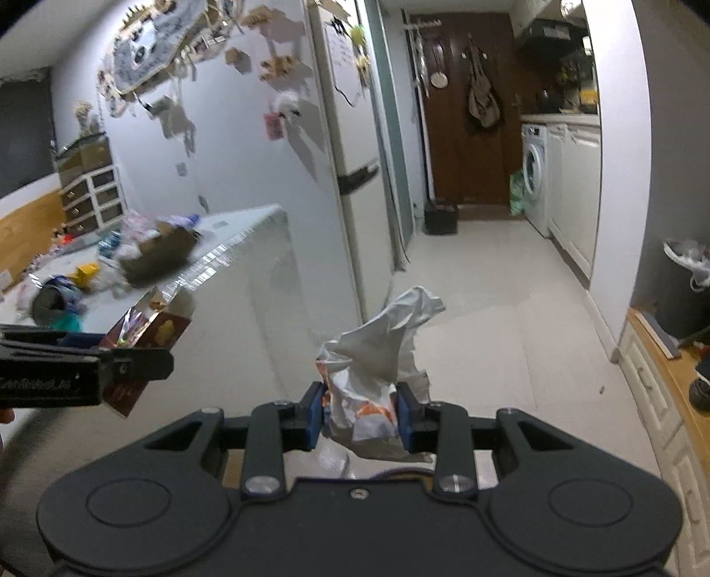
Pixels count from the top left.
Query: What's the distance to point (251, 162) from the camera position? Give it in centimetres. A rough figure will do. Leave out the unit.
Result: 108
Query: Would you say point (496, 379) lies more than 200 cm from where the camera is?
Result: no
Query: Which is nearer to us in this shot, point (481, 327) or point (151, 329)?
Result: point (151, 329)
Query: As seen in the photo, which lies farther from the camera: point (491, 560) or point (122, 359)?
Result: point (122, 359)
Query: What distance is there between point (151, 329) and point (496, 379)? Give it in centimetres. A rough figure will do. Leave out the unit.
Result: 117
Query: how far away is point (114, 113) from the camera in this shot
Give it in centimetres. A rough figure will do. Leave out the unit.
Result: 105
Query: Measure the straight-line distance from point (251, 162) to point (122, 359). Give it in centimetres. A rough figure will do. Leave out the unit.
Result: 116
